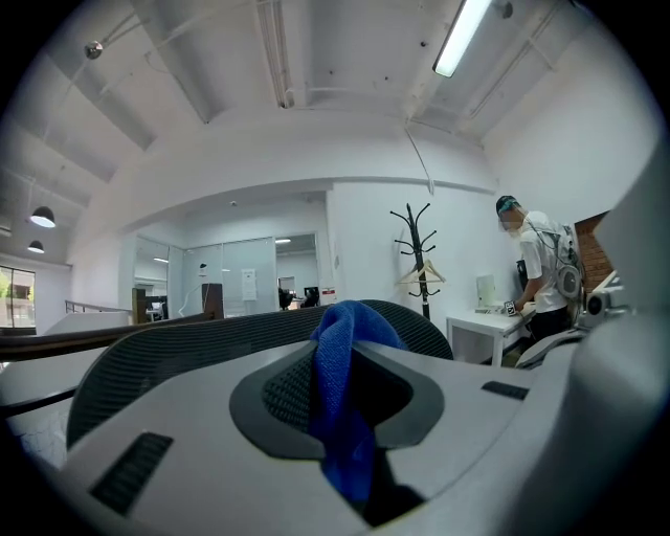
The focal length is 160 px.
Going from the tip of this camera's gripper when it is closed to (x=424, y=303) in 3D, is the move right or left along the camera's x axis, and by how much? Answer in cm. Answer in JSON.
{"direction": "right", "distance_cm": 65.7}

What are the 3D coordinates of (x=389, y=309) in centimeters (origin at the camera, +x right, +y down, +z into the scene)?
(7.1, 5.5, 18.9)

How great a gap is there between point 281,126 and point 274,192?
0.87m

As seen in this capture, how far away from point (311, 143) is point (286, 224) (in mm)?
2058

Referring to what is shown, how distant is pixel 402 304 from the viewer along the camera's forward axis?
126.4 cm

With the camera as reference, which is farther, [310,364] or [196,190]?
[196,190]

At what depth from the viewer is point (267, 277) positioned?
3.13m

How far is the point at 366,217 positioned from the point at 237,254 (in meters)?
3.00

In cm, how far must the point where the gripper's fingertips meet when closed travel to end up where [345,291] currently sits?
118.2

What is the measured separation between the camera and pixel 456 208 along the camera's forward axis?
1433mm

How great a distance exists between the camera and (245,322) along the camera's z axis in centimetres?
14.5

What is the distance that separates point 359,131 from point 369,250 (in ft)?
4.61

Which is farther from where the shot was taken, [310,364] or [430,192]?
[430,192]

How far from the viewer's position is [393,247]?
1329 millimetres

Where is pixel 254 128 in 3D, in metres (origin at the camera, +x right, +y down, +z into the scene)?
(-0.937, -1.650, 1.423)

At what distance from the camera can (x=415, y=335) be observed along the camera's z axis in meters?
0.16

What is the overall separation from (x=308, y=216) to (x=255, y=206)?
123.6cm

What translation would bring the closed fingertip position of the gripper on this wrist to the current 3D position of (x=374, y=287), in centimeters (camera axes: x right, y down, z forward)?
(33.0, 12.6, 116.8)

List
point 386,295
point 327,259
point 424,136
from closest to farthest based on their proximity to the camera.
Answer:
1. point 386,295
2. point 424,136
3. point 327,259

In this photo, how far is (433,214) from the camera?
1401 mm

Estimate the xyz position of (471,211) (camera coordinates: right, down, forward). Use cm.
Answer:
(160.5, -62.6, 144.2)

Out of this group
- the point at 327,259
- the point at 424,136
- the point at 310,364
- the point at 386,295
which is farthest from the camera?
the point at 327,259

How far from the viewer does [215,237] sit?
3.11 m

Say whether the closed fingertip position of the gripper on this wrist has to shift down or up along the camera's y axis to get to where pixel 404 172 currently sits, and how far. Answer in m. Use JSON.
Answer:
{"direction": "up", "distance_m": 1.017}

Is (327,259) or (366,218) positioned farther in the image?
(327,259)

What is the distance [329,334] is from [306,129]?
209.2 centimetres

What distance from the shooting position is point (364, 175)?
137.4 cm
